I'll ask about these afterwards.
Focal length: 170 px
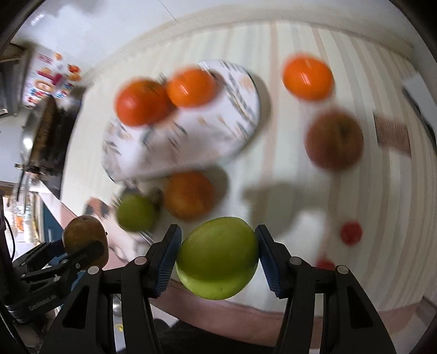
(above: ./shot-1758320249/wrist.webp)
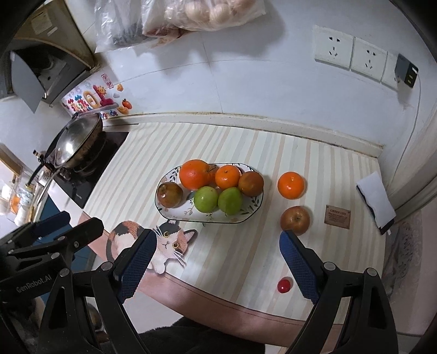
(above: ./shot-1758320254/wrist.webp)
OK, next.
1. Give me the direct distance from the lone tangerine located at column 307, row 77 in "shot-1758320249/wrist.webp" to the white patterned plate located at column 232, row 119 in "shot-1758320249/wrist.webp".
10.7 cm
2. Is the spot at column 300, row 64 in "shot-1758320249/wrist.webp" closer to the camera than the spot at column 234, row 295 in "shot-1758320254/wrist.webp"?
Yes
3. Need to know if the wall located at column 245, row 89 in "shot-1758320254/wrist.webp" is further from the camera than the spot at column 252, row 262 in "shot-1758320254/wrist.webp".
Yes
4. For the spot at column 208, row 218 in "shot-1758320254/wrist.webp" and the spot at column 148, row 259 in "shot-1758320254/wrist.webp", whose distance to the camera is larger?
The spot at column 208, row 218 in "shot-1758320254/wrist.webp"
